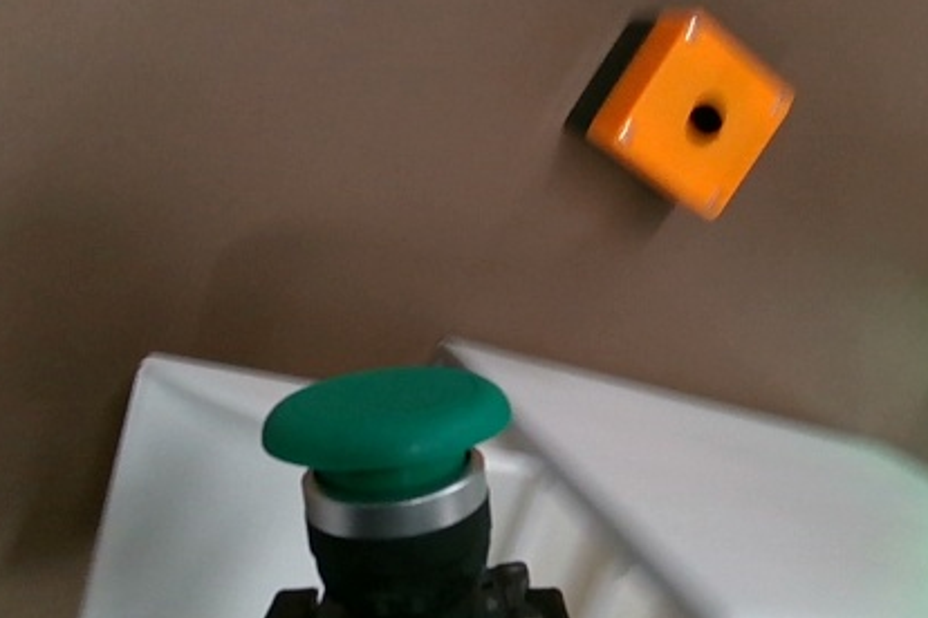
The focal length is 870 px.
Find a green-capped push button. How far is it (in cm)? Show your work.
Pixel: (384, 435)
Opposite edges: (269, 452), (510, 417)
Size in the image = √((510 − 269)² + (452 − 417)²) = 244 px
Actual size ≈ 3.8 cm
Distance = focal length × actual size ÷ size in the image = 870 × 3.8 ÷ 244 = 13.5 cm
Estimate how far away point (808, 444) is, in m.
0.549
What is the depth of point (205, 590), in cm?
41.0
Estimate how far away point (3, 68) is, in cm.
38.6
